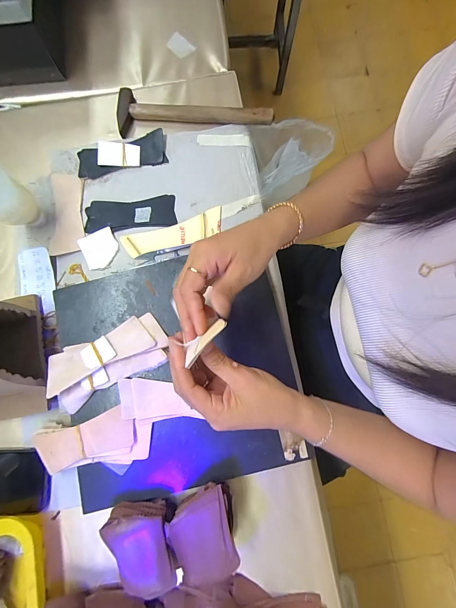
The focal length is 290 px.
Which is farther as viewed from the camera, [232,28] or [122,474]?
[232,28]

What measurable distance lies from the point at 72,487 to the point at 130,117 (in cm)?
55.7

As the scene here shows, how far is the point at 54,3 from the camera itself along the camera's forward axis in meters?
0.478

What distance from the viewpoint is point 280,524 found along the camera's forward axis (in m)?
0.390

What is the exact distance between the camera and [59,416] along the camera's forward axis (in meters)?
0.400

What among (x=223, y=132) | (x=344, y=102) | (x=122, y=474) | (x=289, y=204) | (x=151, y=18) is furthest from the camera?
(x=344, y=102)

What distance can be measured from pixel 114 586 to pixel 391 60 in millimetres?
2036

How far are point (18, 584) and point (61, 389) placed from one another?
257mm

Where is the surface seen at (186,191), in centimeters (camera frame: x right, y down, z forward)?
(-6.6, -17.9, 45.5)

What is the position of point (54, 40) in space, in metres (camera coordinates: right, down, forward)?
(-0.276, -0.417, 0.456)

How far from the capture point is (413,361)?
0.753ft

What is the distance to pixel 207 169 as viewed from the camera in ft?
1.519

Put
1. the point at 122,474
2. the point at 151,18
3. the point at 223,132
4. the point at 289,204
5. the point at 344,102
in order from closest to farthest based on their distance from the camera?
the point at 289,204
the point at 122,474
the point at 223,132
the point at 151,18
the point at 344,102

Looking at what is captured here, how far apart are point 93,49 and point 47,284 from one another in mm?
422

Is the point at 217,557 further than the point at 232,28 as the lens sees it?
No

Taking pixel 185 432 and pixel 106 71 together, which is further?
pixel 106 71

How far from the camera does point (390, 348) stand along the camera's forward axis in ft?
0.814

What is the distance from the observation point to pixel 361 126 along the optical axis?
1297mm

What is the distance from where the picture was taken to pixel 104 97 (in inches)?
19.34

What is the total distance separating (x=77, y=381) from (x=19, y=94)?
50.3 centimetres

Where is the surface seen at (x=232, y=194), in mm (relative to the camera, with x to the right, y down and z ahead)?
(8, -174, 456)

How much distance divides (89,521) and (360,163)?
1.889ft

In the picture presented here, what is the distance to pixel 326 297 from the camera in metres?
0.457
